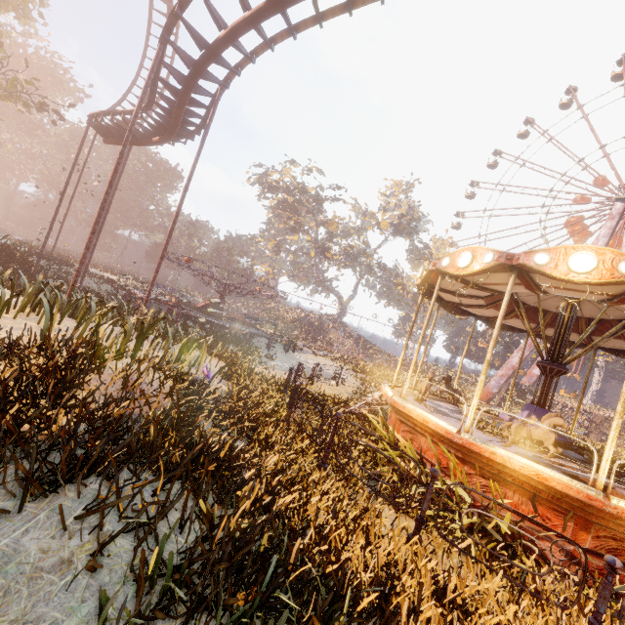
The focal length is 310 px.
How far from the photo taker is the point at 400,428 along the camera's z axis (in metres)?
7.70

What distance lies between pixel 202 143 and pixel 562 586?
46.7 feet

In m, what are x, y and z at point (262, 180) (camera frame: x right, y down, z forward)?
(-7.55, -19.86, 46.91)

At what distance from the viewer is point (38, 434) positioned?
3.06 m

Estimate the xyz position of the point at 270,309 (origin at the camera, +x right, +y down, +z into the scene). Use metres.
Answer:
(-7.94, -0.65, 59.75)

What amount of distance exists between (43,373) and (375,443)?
6.81 meters

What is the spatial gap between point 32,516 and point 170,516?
3.10 feet

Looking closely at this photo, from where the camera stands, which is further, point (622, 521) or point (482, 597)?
point (622, 521)

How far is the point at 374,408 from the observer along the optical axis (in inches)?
430

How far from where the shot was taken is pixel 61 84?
60.6 metres

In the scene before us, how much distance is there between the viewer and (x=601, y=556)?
4.85 meters

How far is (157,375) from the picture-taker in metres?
5.47

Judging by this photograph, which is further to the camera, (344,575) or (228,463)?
(228,463)

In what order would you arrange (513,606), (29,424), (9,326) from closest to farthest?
(29,424), (513,606), (9,326)

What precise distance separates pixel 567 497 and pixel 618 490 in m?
2.47

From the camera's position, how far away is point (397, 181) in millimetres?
61812

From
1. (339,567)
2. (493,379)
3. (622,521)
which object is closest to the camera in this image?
(339,567)

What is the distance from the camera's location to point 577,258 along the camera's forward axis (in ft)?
17.3

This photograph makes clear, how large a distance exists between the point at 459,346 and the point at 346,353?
125 feet

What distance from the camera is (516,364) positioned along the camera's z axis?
3684 cm

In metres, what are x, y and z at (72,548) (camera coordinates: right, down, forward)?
(-1.46, 1.43, 1.90)

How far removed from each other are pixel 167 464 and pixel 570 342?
1330 cm

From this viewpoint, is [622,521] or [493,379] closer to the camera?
[622,521]
